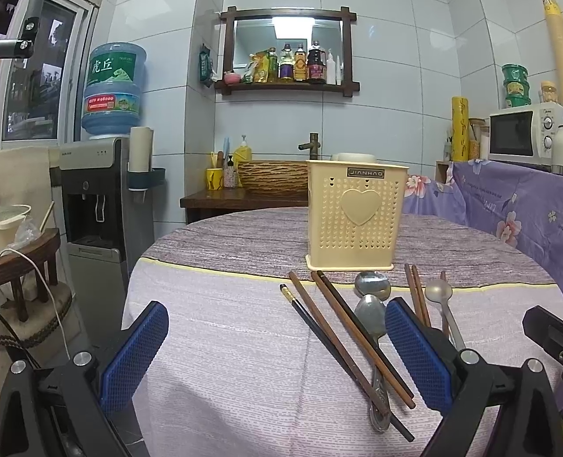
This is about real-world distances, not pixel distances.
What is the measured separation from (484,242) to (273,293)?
50.4cm

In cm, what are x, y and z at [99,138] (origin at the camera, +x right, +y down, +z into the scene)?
(-70.2, -34.8, 82.8)

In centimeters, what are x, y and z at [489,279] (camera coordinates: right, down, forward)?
(32.2, 8.0, 32.2)

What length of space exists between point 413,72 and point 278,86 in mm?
804

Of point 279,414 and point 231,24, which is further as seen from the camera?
point 231,24

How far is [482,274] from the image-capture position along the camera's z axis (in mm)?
339

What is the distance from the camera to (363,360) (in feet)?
0.656

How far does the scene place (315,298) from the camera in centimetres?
30.6

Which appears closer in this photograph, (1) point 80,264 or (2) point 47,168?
(2) point 47,168

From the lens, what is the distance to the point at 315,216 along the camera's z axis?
362mm

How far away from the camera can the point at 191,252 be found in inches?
17.04

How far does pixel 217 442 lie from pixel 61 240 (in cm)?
114.2

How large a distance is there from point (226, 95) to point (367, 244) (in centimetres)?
130.7

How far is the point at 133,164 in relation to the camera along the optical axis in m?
0.848

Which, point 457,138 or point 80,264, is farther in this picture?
point 457,138

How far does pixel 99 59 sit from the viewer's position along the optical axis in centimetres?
71.0

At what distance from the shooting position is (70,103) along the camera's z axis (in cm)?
82.8

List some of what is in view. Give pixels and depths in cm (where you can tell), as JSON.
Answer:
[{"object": "water dispenser", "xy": [104, 193]}, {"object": "chopsticks", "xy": [365, 342], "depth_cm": 20.8}, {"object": "stool", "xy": [25, 257]}]
